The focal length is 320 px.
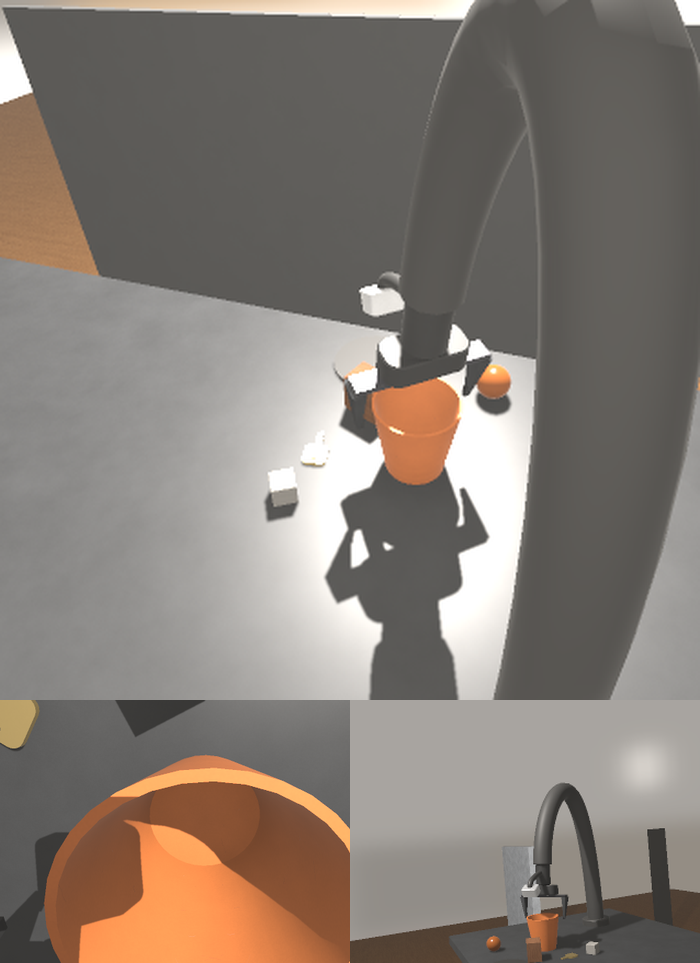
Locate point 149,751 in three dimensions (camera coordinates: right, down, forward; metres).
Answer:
(-0.012, -0.039, 0.153)

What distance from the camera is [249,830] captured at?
0.531 feet

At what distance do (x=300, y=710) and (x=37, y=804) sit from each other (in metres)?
0.137

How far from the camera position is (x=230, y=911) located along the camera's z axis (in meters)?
0.142

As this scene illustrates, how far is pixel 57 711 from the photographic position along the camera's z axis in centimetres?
14.9

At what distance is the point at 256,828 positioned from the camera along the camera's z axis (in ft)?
0.529

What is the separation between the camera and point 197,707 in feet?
0.471

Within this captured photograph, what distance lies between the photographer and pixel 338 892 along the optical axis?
0.093m

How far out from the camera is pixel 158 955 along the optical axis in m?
0.123

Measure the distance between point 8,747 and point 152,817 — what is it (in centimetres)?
7.7

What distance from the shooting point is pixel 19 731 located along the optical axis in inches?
5.93

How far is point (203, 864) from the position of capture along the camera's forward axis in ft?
0.564

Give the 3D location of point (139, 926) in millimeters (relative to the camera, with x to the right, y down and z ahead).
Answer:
(-14, 37, 126)

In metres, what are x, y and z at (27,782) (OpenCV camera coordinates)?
(-0.074, -0.025, 0.165)
